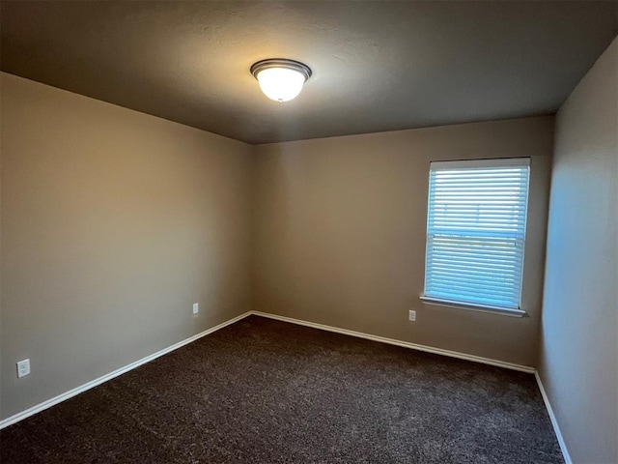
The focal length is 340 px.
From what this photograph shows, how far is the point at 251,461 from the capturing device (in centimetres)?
202

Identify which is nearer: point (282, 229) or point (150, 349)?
point (150, 349)

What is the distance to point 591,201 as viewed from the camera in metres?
1.89

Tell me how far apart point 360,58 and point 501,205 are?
215 centimetres

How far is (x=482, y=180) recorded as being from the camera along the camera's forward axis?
3.28 metres

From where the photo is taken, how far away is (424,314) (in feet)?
11.9

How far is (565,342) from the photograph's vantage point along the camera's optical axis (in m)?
2.24

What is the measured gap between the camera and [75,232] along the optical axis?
105 inches

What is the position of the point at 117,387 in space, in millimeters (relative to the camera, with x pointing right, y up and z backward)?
(-1590, -1286, -2799)

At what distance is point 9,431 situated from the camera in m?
2.22

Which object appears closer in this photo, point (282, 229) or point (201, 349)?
point (201, 349)

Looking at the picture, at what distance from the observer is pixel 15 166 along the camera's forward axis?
90.4 inches

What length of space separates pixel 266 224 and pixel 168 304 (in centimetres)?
162

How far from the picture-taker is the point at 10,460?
6.47 feet

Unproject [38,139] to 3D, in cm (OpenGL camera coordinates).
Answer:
(-193, 66, -240)

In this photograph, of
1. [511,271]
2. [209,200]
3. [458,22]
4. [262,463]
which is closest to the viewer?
[458,22]

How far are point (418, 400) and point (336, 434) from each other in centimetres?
80

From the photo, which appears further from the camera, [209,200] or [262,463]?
[209,200]

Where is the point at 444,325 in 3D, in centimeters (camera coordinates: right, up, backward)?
(142, -98, -353)

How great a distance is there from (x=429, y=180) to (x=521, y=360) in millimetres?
1944

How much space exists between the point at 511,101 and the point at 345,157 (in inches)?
69.3

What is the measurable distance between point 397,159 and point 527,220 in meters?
1.38

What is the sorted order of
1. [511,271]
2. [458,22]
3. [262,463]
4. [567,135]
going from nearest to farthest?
[458,22], [262,463], [567,135], [511,271]
